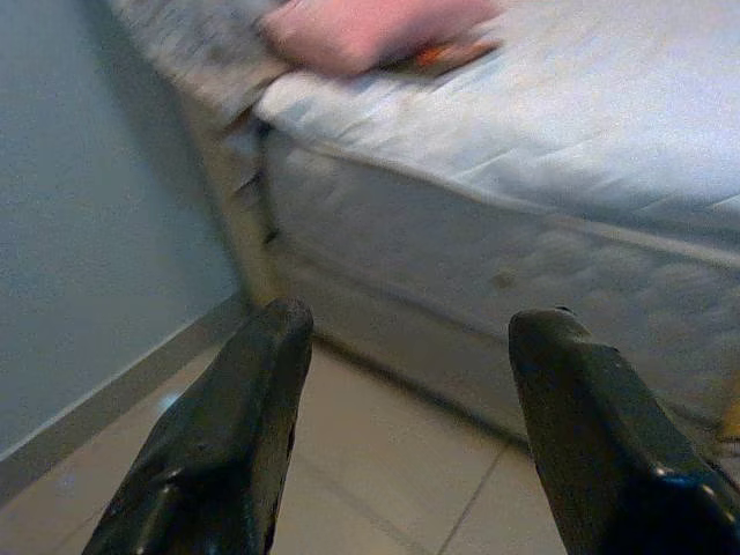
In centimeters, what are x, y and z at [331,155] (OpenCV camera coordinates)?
(-6.7, -19.0, 73.1)

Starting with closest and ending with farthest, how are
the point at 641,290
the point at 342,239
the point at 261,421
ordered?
the point at 261,421
the point at 641,290
the point at 342,239

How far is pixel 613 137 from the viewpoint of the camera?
20.62 inches

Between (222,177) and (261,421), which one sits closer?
(261,421)

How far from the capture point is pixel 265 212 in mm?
926

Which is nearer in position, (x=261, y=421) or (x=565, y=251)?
(x=261, y=421)

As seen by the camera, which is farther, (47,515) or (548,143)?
(47,515)

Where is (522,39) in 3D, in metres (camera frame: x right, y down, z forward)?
(0.266, -0.428, 0.842)

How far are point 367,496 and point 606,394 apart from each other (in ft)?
2.689

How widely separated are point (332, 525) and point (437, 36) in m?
0.858

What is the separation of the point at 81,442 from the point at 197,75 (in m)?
0.727

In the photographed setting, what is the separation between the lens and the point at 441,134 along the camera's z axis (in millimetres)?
626

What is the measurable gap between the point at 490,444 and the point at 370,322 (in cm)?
30.4

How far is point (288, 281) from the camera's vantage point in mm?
982

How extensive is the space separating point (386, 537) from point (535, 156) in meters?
0.621

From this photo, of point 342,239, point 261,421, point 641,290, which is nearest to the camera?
point 261,421

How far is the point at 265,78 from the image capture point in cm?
81.0

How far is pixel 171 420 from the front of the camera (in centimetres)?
6.3

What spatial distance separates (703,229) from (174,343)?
0.950 meters

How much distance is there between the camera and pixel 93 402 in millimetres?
909

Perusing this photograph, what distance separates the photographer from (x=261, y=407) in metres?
0.064

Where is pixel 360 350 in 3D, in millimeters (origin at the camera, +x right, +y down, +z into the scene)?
(-29, 149, 952)

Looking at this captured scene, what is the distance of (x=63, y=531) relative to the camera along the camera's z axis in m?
0.800
